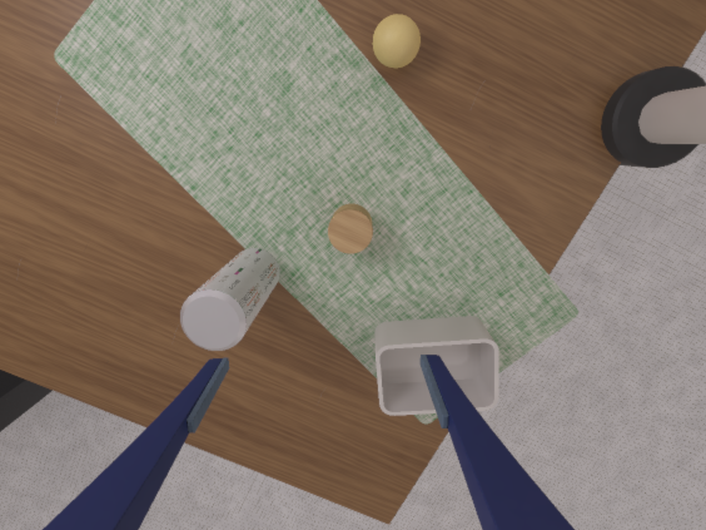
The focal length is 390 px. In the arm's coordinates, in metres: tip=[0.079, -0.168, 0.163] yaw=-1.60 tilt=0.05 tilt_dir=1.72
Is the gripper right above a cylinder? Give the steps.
Cylinder: pixel (351, 228)
Going straight down, the gripper lands at: (348, 232)
Error right in the image ~ 0.002 m
Error up in the image ~ 0.004 m
Image right, in the arm's axes = (cos(yaw), sin(yaw)) = (cos(-1.60), sin(-1.60)) = (-0.029, -1.000)
Image up, in the arm's axes = (-sin(yaw), cos(yaw)) = (1.000, -0.029)
Move = error right * image right + error up * image up = 0.002 * (-0.029, -1.000) + 0.004 * (1.000, -0.029) = (0.004, -0.002) m
Goal = tip + move = (0.079, -0.168) + (0.004, -0.002) = (0.083, -0.170) m
Distance to move = sqrt(0.004**2 + (-0.002)**2) = 0.004 m
Lined up (within 0.02 m)? 0.004 < 0.02, so yes
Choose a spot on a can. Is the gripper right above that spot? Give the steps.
Can: pixel (229, 300)
Going straight down, the gripper lands at: (348, 232)
Error right in the image ~ -0.089 m
Error up in the image ~ -0.033 m
Image right, in the arm's axes = (cos(yaw), sin(yaw)) = (cos(-1.60), sin(-1.60)) = (-0.029, -1.000)
Image up, in the arm's axes = (-sin(yaw), cos(yaw)) = (1.000, -0.029)
Move = error right * image right + error up * image up = -0.089 * (-0.029, -1.000) + (-0.033) * (1.000, -0.029) = (-0.030, 0.090) m
Goal = tip + move = (0.079, -0.168) + (-0.030, 0.090) = (0.049, -0.078) m
Distance to move = sqrt((-0.030)**2 + 0.090**2) = 0.095 m
Lined up (within 0.02 m)? 0.095 >= 0.02, so no
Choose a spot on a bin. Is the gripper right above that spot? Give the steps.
Bin: pixel (458, 358)
Going straight down, the gripper lands at: (348, 232)
Error right in the image ~ 0.124 m
Error up in the image ~ -0.157 m
Image right, in the arm's axes = (cos(yaw), sin(yaw)) = (cos(-1.60), sin(-1.60)) = (-0.029, -1.000)
Image up, in the arm's axes = (-sin(yaw), cos(yaw)) = (1.000, -0.029)
Move = error right * image right + error up * image up = 0.124 * (-0.029, -1.000) + (-0.157) * (1.000, -0.029) = (-0.161, -0.119) m
Goal = tip + move = (0.079, -0.168) + (-0.161, -0.119) = (-0.082, -0.287) m
Distance to move = sqrt((-0.161)**2 + (-0.119)**2) = 0.200 m
Lined up (within 0.02 m)? 0.200 >= 0.02, so no
